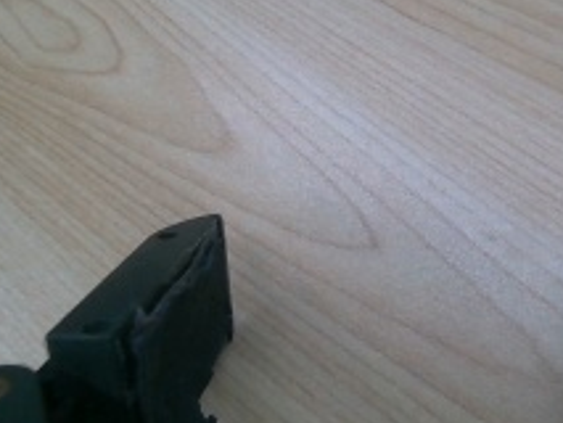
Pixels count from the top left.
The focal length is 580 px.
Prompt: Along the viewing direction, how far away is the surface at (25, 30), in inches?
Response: ~6.2 in

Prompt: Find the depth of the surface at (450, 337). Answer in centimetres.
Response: ~10.1 cm

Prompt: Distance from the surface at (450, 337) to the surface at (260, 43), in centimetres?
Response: ~8.4 cm

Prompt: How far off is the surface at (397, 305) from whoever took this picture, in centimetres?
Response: ~10.6 cm

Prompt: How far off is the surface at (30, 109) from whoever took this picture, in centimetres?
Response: ~14.5 cm

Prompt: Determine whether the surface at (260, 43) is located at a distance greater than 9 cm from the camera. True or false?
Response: True

